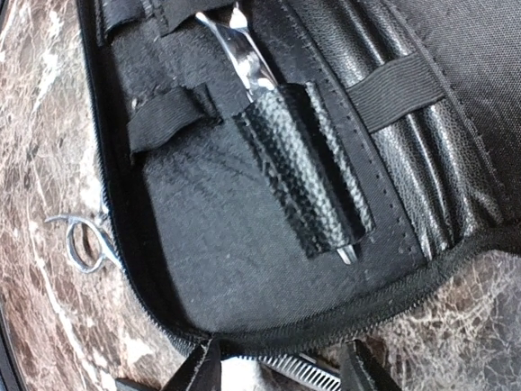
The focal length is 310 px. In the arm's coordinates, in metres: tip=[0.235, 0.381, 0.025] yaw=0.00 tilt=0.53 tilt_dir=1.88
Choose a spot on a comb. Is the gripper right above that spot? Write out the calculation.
Comb: pixel (305, 371)
Spot straight below the gripper: (280, 355)
Error right in the image ≈ 0.007 m
Error up in the image ≈ -0.012 m
Image right, in the arm's axes = (cos(yaw), sin(yaw)) = (cos(0.00), sin(0.00)) = (1.000, 0.000)
Image up, in the arm's axes = (-sin(yaw), cos(yaw)) = (0.000, 1.000)
Move = error right · image right + error up · image up = 0.007 · (1.000, 0.000) + (-0.012) · (0.000, 1.000) = (0.007, -0.012) m
New position = tip + move = (0.235, 0.381) + (0.007, -0.012) = (0.242, 0.369) m
Distance to move = √(0.007² + (-0.012)²) = 0.014 m
Lined up (within 0.02 m)? 0.014 < 0.02, so yes
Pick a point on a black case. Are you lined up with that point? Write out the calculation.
Black case: pixel (225, 234)
Spot straight below the gripper: (280, 355)
Error right in the image ≈ -0.019 m
Error up in the image ≈ 0.041 m
Image right, in the arm's axes = (cos(yaw), sin(yaw)) = (cos(0.00), sin(0.00)) = (1.000, 0.000)
Image up, in the arm's axes = (-sin(yaw), cos(yaw)) = (0.000, 1.000)
Move = error right · image right + error up · image up = -0.019 · (1.000, 0.000) + 0.041 · (0.000, 1.000) = (-0.019, 0.041) m
New position = tip + move = (0.235, 0.381) + (-0.019, 0.041) = (0.216, 0.422) m
Distance to move = √((-0.019)² + 0.041²) = 0.045 m
Lined up (within 0.02 m)? 0.045 ≥ 0.02, so no
